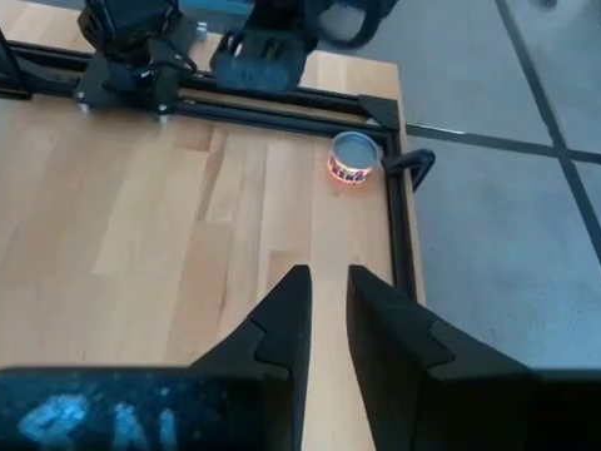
How far from the surface at (515, 311) is the surface at (579, 46)? 2.07 m
How far from the surface at (483, 114) is the surface at (213, 35)? 1.76 m
How far from the surface at (112, 107) is the surface at (220, 29)? 0.25 m
